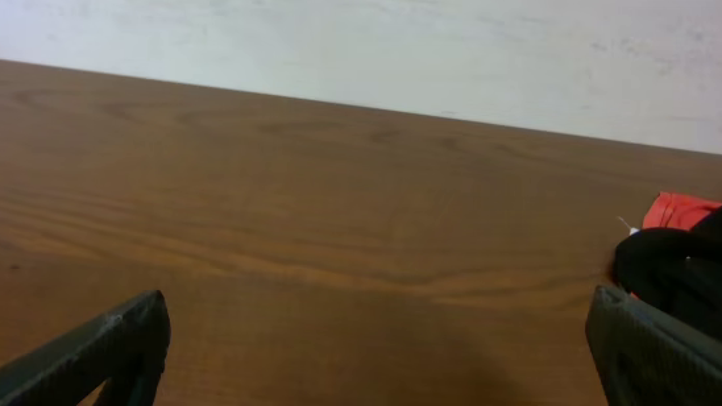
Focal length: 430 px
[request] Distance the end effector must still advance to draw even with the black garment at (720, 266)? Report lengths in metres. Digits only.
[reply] 0.198
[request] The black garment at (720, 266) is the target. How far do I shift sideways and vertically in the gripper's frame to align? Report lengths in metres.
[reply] 0.268 right and 0.137 down
